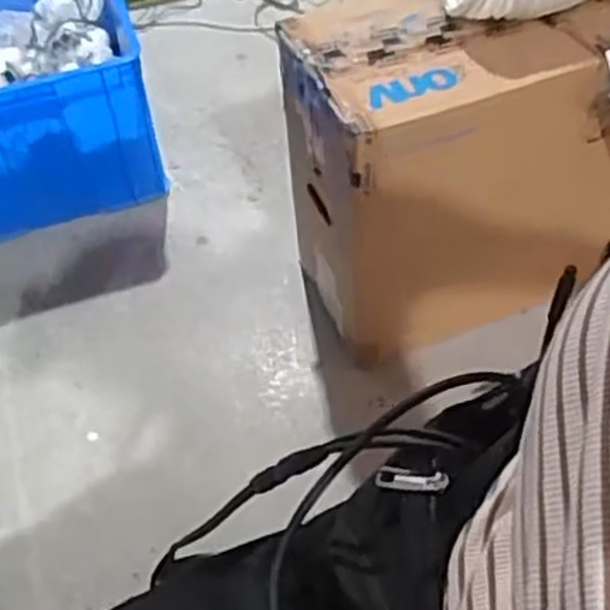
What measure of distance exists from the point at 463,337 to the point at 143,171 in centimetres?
65.0

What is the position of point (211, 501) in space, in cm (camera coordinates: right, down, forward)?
(-13.0, 27.4, 120.1)

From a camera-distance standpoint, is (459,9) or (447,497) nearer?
(447,497)

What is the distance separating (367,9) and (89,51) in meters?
0.67

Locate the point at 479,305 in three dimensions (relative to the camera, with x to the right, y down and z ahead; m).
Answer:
(0.266, 0.000, 1.337)

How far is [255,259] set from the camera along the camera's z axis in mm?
1502

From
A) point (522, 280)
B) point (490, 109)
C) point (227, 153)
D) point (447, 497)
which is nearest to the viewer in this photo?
point (447, 497)

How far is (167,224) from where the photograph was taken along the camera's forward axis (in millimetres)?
1567

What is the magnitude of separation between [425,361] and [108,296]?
533 mm

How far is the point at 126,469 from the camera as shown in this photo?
4.029 ft

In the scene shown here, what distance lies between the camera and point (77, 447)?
4.120 feet

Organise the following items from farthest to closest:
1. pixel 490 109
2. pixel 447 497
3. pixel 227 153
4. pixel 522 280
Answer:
pixel 227 153, pixel 522 280, pixel 490 109, pixel 447 497

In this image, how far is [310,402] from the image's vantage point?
4.361ft

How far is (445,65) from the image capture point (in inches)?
41.52

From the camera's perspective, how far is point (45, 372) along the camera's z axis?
137.0 centimetres

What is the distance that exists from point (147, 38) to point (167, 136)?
38.1cm

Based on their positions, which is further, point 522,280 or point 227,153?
point 227,153

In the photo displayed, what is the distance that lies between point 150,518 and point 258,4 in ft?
4.17

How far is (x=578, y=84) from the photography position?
41.38 inches

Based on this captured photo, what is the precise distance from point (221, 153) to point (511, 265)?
65.3cm

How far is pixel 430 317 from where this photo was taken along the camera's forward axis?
1318 millimetres

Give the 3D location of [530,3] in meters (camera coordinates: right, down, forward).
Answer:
(0.271, -0.364, 1.057)

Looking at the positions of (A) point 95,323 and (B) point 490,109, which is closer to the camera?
(B) point 490,109
